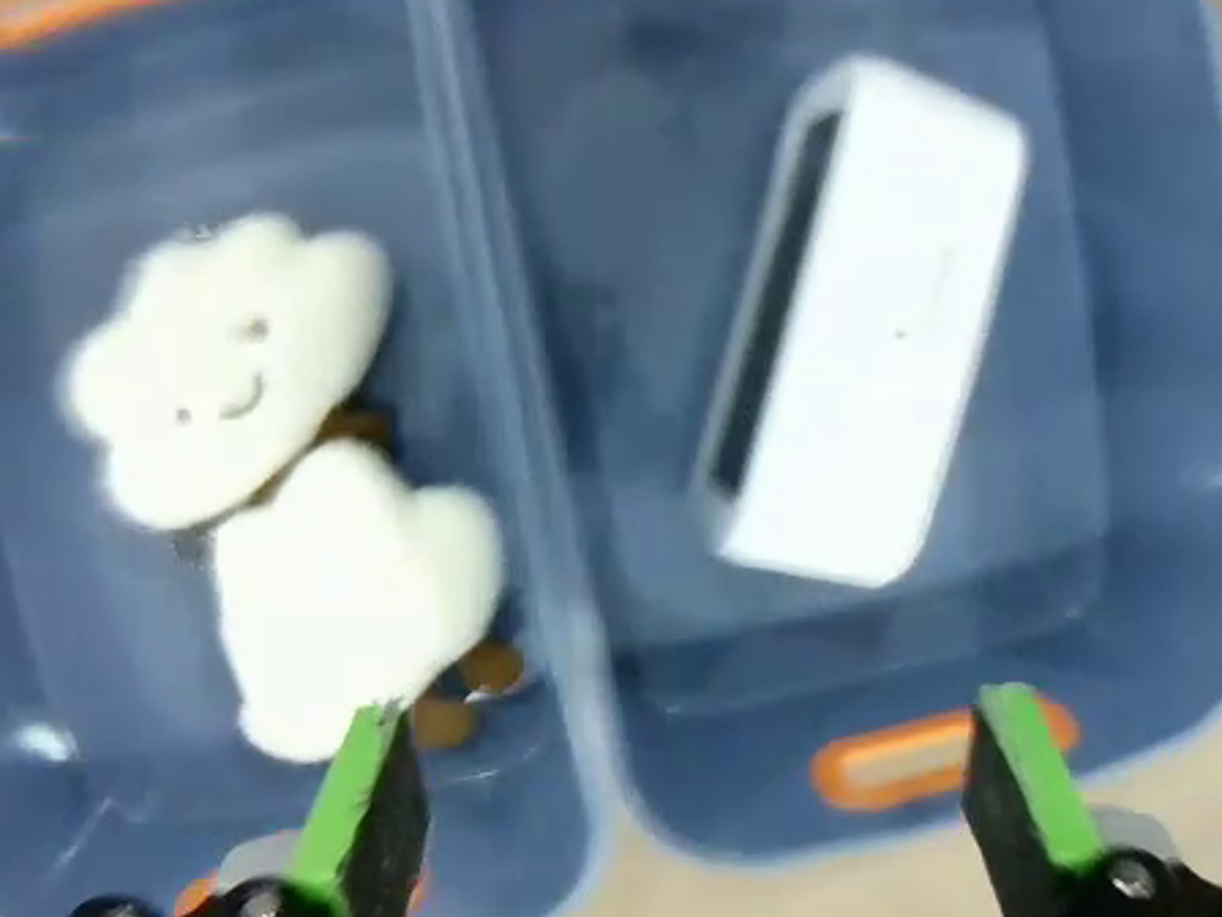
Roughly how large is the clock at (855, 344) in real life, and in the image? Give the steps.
Physical size ≈ 13.5 cm
Edges: (792, 578), (928, 77)
Size in the image = √((928 − 792)² + (578 − 77)²) = 519 px
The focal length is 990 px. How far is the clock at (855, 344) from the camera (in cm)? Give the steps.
Distance from the camera = focal length × physical size / size in the image = 990 × 13.5 / 519 = 25.8 cm
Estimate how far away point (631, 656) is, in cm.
32.5
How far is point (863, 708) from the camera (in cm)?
32.0
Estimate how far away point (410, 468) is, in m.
0.31
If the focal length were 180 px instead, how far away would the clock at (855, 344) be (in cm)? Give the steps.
Distance from the camera = focal length × physical size / size in the image = 180 × 13.5 / 519 = 4.7 cm
